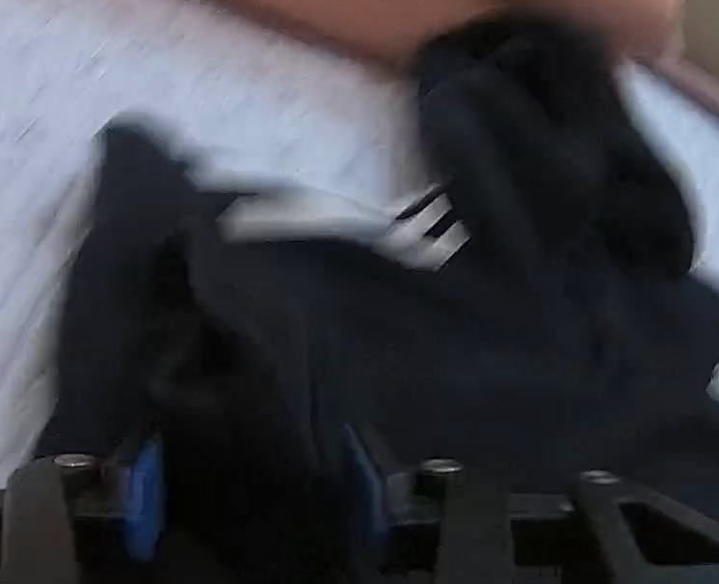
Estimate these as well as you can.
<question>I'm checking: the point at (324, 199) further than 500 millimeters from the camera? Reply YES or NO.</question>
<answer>NO</answer>
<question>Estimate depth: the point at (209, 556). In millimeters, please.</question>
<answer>Around 164 millimeters</answer>
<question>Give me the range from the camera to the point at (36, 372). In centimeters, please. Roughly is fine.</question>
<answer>Around 20 centimeters</answer>
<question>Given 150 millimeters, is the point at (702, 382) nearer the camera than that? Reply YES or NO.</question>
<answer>NO</answer>
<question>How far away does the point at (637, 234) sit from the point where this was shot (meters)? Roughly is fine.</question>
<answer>Around 0.41 meters</answer>
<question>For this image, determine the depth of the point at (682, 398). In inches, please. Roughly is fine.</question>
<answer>Around 13 inches</answer>
